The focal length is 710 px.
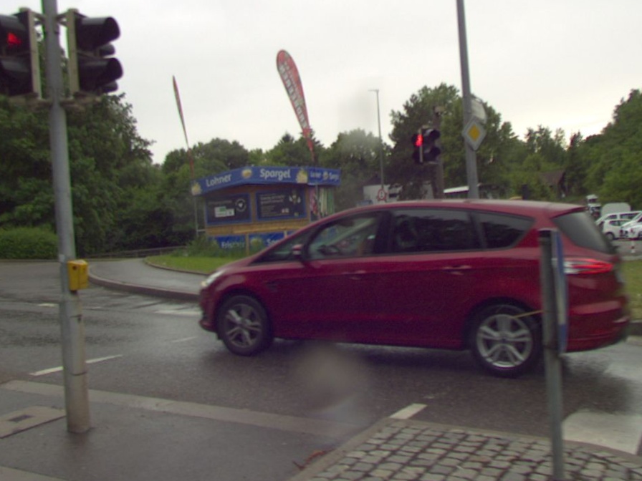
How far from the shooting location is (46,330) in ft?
33.8

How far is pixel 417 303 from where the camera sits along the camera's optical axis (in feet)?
22.4

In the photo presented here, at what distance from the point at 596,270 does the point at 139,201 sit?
50915mm

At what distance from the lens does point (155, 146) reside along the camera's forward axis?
67.0 meters

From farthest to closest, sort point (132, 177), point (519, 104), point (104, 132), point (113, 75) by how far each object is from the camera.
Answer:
point (132, 177)
point (104, 132)
point (519, 104)
point (113, 75)

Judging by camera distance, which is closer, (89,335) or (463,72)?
(89,335)

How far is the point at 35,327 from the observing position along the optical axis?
35.1ft

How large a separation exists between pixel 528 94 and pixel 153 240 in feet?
159

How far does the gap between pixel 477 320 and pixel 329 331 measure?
1.50 metres

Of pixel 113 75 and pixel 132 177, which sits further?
pixel 132 177

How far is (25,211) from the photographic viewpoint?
37700 mm

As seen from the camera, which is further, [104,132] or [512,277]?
[104,132]

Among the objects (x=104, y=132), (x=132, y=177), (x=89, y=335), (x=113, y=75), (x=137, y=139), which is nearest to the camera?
(x=113, y=75)

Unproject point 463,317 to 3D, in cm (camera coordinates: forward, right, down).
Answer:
(663, 131, 69)

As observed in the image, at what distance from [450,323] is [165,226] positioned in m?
47.3

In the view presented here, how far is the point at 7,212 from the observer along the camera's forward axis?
42.6m

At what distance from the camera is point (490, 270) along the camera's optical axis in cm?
652

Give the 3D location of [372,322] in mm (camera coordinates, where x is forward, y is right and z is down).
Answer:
(7022, 497, 777)

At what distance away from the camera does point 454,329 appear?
6.65m

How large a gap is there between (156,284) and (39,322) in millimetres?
3941

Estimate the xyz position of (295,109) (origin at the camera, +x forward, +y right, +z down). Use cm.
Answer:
(2199, -78, -395)

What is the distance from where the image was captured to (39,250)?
36.4 m

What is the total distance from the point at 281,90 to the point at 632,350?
16.6m
